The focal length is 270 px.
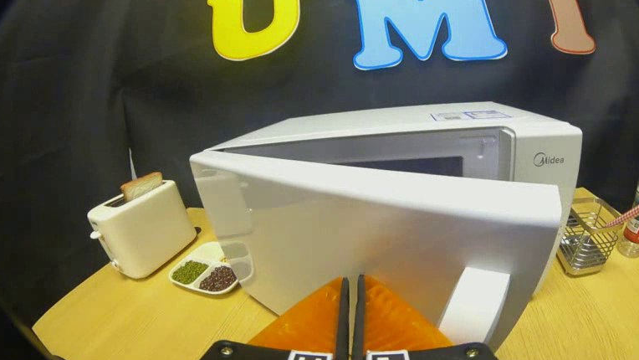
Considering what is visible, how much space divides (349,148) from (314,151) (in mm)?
33

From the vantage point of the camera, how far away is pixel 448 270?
11.1 centimetres

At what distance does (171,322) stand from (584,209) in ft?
2.167

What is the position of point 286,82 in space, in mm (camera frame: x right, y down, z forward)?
(-85, -265, 617)

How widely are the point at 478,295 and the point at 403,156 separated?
0.148 meters

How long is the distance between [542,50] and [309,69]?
0.538m

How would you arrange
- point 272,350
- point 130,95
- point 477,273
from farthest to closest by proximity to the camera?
point 130,95
point 477,273
point 272,350

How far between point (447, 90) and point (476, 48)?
129 mm

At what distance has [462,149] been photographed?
0.198 m

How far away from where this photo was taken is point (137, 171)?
2.727ft

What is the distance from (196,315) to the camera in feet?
1.077

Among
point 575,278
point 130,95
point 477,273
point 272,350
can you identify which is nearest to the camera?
point 272,350

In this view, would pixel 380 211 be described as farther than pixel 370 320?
Yes

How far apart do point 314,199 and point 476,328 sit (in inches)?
4.34

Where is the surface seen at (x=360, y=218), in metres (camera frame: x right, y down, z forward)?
(0.020, 0.022, 0.133)

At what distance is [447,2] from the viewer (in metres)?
0.420

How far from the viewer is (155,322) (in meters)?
0.306

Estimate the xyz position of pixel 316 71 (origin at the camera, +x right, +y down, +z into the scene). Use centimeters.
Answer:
(-1.3, -28.6, 58.9)

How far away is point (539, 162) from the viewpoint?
16.5 centimetres

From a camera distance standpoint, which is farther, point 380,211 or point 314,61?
point 314,61

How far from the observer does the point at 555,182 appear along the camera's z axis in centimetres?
16.6

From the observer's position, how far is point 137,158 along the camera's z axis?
81.2cm

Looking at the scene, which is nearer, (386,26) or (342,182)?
(342,182)
